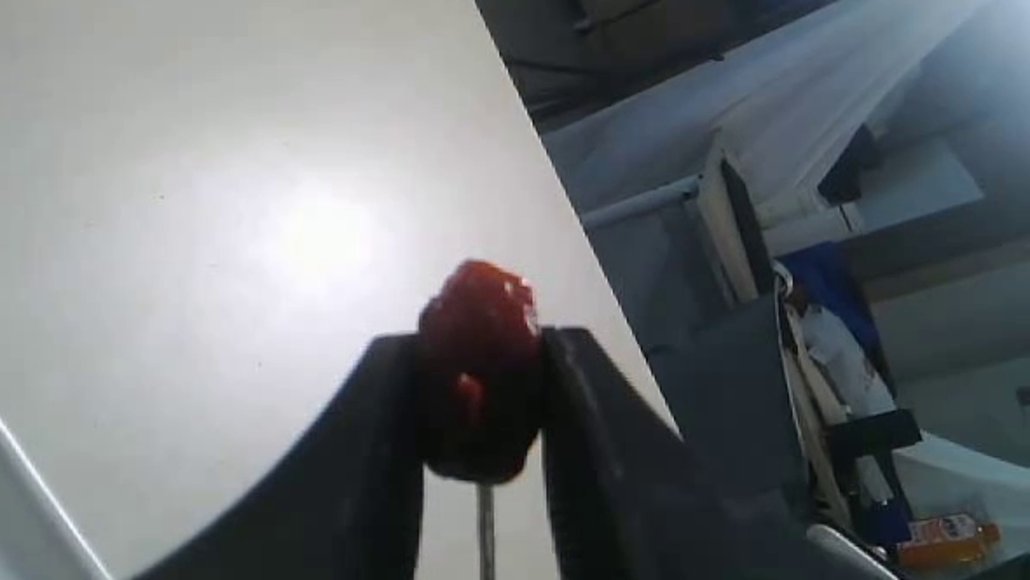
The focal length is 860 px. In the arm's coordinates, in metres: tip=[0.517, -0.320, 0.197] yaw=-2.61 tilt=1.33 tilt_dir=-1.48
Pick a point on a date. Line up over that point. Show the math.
Date: at (480, 341)
Going straight down, the gripper lands at: (480, 394)
Gap right in the image ≈ -0.011 m
Gap up in the image ≈ 0.002 m
Image right, in the arm's axes = (cos(yaw), sin(yaw)) = (cos(-2.61), sin(-2.61)) = (-0.862, -0.507)
Image up, in the arm's axes = (-sin(yaw), cos(yaw)) = (0.507, -0.862)
Move = gap right × image right + gap up × image up = -0.011 × (-0.862, -0.507) + 0.002 × (0.507, -0.862) = (0.010, 0.004) m
Goal = tip + move = (0.517, -0.320) + (0.010, 0.004) = (0.527, -0.316) m
Length of the move = √(0.010² + 0.004²) = 0.011 m
Lined up already (within 0.02 m)? 0.011 < 0.02, so yes
